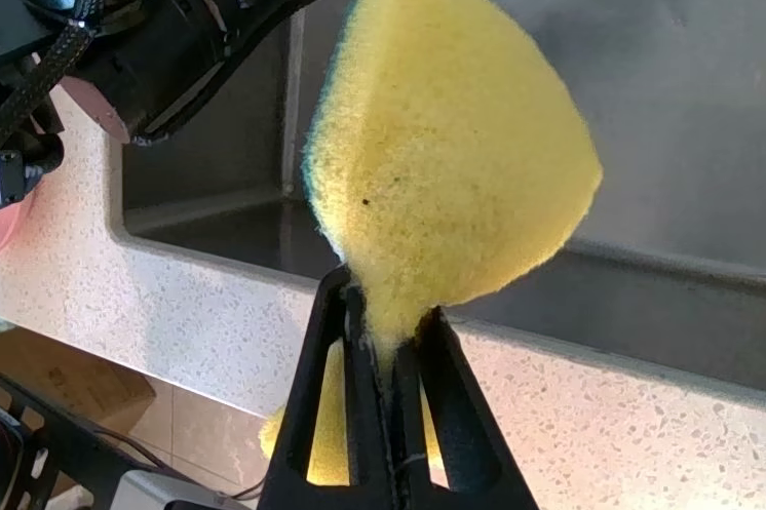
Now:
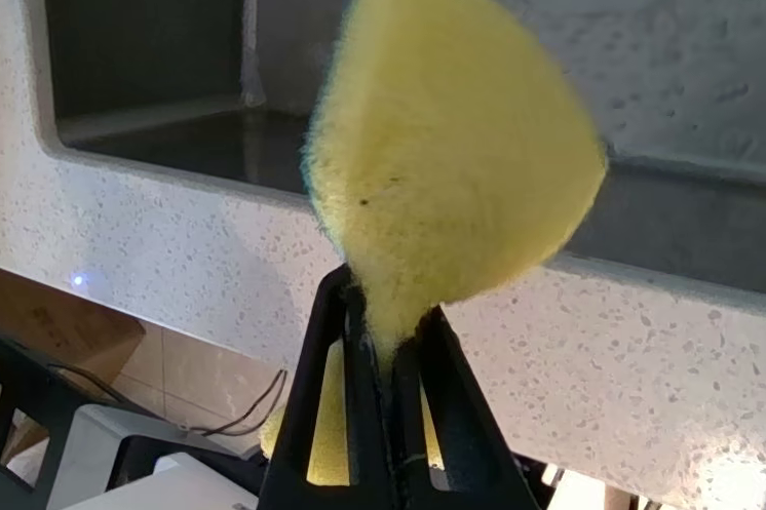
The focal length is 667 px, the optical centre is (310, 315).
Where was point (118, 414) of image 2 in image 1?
[162, 479]
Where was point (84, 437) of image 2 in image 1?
[129, 502]
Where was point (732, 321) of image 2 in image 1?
[734, 413]
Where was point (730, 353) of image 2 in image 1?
[733, 441]
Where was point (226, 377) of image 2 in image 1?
[235, 440]
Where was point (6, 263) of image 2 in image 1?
[61, 335]
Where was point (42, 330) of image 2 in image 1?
[57, 391]
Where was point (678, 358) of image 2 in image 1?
[687, 443]
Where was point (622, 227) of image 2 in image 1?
[634, 324]
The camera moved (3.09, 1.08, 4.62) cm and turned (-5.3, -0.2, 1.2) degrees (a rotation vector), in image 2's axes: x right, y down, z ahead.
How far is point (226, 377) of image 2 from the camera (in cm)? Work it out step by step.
Same point in image 1: (235, 440)
Lens distortion: small
With the camera's turn undone = (235, 440) rotated by (5.3, 0.2, -1.2) degrees = (240, 379)
Parallax in x = 240 - 226 = 14 px
Pixels from centre = 240 - 310 = -70 px
Depth = (focal length * move right - pixels from centre * move ahead) / parallax = (667 * 3.09 - (-70) * 4.62) / 14 = (2061.03 - (-323.4)) / 14 = 2384.43 / 14 = 170.3 cm
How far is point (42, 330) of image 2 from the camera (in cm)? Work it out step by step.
Same point in image 1: (57, 391)
Lens distortion: small
With the camera's turn undone = (57, 391) rotated by (5.3, 0.2, -1.2) degrees = (62, 334)
Parallax in x = 62 - 42 = 20 px
Pixels from centre = 62 - 310 = -248 px
Depth = (focal length * move right - pixels from centre * move ahead) / parallax = (667 * 3.09 - (-248) * 4.62) / 20 = (2061.03 - (-1145.76)) / 20 = 3206.79 / 20 = 160.3 cm
